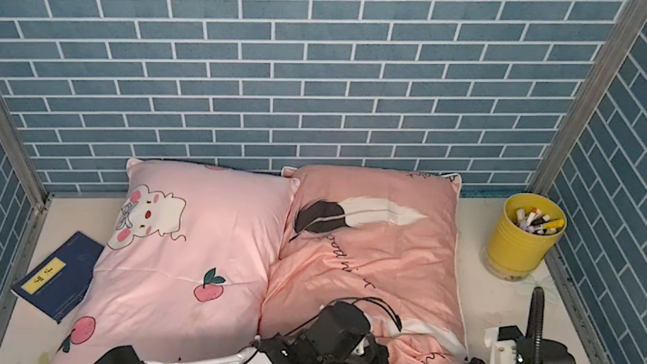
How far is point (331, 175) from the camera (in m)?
1.16
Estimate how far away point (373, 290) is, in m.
0.95
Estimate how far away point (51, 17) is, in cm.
93.5
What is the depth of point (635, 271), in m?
0.94
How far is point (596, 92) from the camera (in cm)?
103.5
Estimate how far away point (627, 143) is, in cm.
95.8
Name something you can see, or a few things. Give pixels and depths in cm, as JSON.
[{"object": "yellow pen cup", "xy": [528, 229], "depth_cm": 99.0}]
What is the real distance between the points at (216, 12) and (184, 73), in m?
0.14
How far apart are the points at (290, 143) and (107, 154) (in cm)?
41.7
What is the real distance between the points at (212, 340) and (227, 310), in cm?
6.9
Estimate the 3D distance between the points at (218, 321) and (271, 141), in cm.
45.7
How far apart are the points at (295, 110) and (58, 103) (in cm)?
49.0
